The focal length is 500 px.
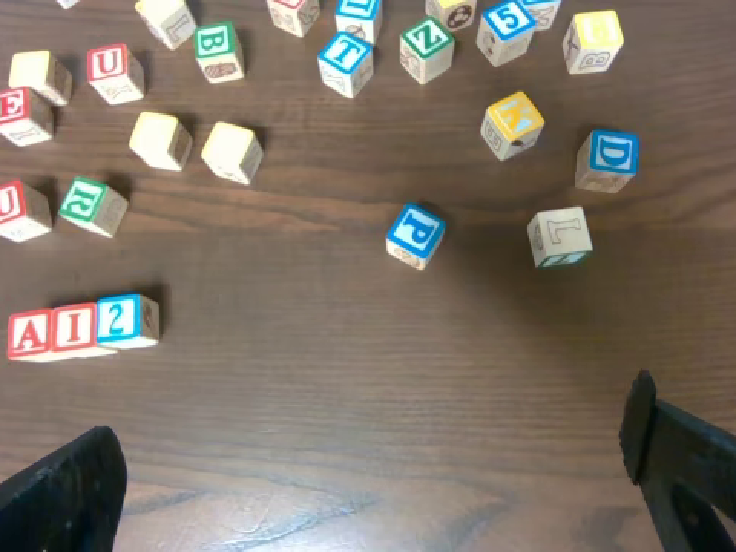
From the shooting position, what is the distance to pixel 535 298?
0.340 meters

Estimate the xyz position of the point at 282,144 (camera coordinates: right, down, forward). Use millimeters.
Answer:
(-66, -101, 382)

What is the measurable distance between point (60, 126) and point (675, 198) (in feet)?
1.557

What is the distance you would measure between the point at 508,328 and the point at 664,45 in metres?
0.259

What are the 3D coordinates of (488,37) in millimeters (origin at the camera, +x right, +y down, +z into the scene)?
(91, -179, 373)

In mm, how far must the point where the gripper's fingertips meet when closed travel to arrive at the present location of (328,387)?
243

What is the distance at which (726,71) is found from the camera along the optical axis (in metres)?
0.376

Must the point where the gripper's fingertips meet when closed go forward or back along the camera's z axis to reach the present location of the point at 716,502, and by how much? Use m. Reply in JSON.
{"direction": "back", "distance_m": 0.023}

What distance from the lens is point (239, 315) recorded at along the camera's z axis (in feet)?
1.146

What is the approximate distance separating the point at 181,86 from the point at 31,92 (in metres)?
0.111

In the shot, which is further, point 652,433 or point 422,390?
point 422,390

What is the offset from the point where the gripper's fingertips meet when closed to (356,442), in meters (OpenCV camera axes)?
(-0.006, 0.074, 0.228)

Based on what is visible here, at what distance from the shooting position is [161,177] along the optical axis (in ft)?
1.248

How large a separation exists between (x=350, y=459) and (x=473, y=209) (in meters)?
0.192

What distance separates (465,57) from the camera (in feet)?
1.285

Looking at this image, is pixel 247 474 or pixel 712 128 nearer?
pixel 247 474

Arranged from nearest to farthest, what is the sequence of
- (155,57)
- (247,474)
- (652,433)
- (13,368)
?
(652,433) < (247,474) < (13,368) < (155,57)

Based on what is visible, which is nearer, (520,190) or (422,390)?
(422,390)

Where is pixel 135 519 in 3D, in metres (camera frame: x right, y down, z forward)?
(-0.150, 0.157, 0.318)

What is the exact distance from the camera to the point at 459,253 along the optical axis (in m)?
0.352

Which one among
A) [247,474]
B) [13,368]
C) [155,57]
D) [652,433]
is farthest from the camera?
[155,57]

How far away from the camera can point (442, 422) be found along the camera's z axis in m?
0.323

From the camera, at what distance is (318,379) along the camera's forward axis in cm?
33.5

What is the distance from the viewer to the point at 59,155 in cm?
39.0

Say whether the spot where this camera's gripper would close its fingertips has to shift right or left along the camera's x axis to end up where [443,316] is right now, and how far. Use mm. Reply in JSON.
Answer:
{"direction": "right", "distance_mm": 53}

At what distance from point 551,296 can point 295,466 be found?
0.672 feet
